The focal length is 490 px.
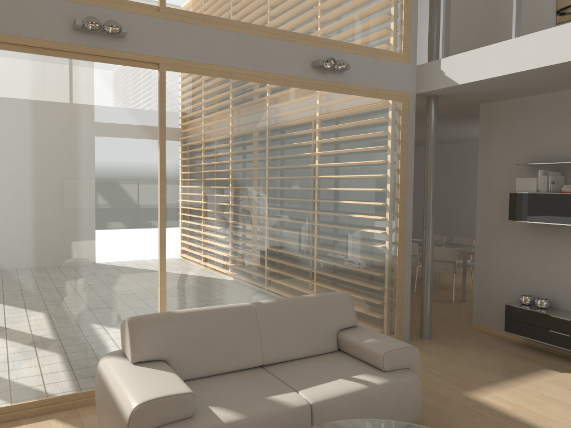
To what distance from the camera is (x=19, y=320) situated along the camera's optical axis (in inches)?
139

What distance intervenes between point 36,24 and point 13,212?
4.37 feet

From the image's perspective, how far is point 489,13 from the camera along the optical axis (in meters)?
5.77

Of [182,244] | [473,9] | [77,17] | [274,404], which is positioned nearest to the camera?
[274,404]

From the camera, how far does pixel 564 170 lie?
5.05 m

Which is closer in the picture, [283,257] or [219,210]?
[219,210]

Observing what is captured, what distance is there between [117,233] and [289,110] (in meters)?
1.87

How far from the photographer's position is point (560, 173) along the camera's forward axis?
5.03 meters

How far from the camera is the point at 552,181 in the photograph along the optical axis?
194 inches

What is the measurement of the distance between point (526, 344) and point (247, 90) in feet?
13.2

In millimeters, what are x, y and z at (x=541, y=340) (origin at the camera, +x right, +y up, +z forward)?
(2573, -1277, 4977)

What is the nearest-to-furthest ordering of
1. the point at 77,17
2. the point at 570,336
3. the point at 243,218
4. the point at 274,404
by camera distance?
the point at 274,404
the point at 77,17
the point at 243,218
the point at 570,336

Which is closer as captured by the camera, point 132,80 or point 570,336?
point 132,80

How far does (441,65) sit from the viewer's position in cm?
499

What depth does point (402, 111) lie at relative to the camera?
17.1 feet

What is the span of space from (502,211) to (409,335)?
1785 millimetres

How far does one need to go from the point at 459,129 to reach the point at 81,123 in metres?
6.58

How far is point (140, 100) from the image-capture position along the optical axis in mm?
3881

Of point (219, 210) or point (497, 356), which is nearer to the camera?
point (219, 210)

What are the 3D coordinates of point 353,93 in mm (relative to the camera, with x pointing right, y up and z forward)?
(676, 1188, 4891)

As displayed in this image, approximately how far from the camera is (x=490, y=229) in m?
5.81

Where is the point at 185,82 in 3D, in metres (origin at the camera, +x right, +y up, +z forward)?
(-0.81, 1.07, 4.03)

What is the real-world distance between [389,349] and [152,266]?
1.95m
